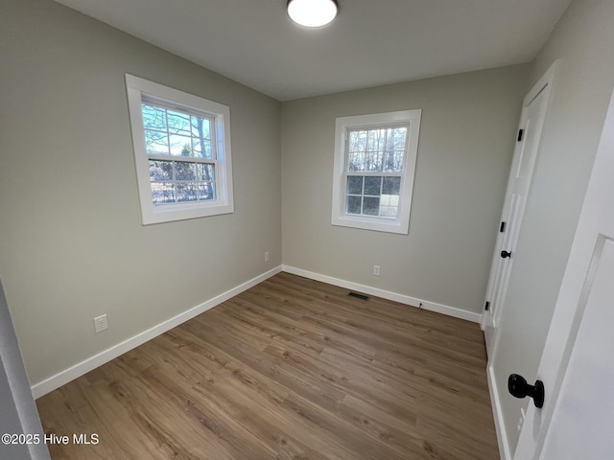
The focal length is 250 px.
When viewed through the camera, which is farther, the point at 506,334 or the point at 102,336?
the point at 102,336

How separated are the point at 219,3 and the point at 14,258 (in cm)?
195

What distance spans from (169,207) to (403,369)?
244 cm

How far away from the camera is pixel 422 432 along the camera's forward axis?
4.74 feet

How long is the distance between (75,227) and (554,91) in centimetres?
306

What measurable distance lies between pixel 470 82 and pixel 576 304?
2.49 m

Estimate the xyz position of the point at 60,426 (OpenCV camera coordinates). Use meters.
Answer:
(-1.43, 1.15, 1.43)

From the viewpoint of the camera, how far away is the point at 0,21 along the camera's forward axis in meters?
1.31

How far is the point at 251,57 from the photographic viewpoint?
2104mm

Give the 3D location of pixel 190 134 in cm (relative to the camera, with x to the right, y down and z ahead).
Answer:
(-113, -92, 238)

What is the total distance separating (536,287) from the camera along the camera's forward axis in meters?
1.21

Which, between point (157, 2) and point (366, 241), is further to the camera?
point (366, 241)

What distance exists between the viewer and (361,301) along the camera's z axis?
2.95 meters

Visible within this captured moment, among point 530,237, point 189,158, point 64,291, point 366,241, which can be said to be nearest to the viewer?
point 530,237

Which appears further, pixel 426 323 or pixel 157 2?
pixel 426 323

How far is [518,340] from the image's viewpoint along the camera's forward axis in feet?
4.48

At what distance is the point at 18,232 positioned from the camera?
4.82ft

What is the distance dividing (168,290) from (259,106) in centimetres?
230

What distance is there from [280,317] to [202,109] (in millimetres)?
2220

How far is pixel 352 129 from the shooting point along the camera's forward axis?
300cm

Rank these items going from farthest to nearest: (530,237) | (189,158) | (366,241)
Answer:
(366,241)
(189,158)
(530,237)

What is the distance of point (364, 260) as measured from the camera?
122 inches

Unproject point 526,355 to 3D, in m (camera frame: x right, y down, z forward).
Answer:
(1.10, 0.63, 1.23)
